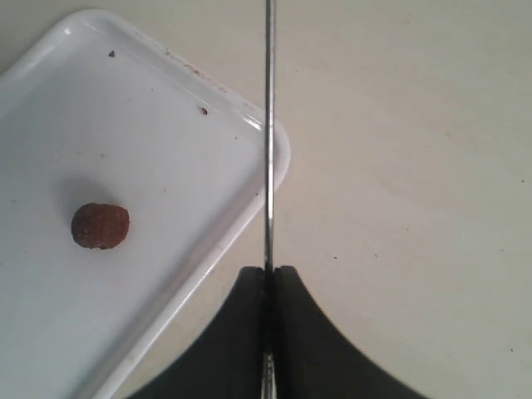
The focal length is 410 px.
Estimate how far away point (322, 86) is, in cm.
25.1
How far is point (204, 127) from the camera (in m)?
0.248
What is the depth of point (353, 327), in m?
0.202
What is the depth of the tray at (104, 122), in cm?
24.7
